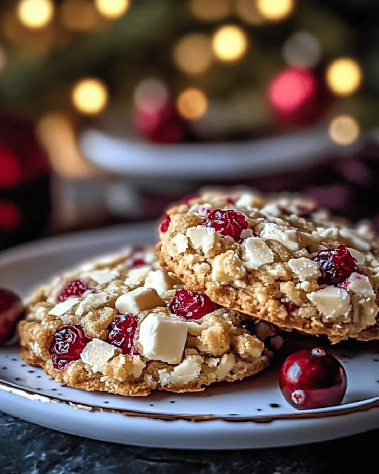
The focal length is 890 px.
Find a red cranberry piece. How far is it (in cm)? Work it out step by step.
Pixel: (312, 380)
Edges: (280, 374), (346, 385)
Size in pixels = √((346 - 280)² + (385 - 374)²) = 67 px
True size ≈ 1.8 cm
Distance = focal length · true size / size in pixels = 890 · 1.8 / 67 = 23.9 cm
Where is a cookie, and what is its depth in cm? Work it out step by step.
Pixel: (138, 330)
Edges: (26, 315), (278, 348)
Size in pixels = √((278 - 26)² + (348 - 315)²) = 254 px
True size ≈ 7.3 cm
Distance = focal length · true size / size in pixels = 890 · 7.3 / 254 = 25.6 cm
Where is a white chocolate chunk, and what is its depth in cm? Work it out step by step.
Pixel: (163, 337)
Edges: (148, 314), (179, 363)
Size in pixels = √((179 - 148)² + (363 - 314)²) = 58 px
True size ≈ 1.6 cm
Distance = focal length · true size / size in pixels = 890 · 1.6 / 58 = 24.6 cm
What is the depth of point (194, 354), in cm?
25.0
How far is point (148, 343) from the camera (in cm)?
24.8
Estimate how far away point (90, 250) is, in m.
0.38
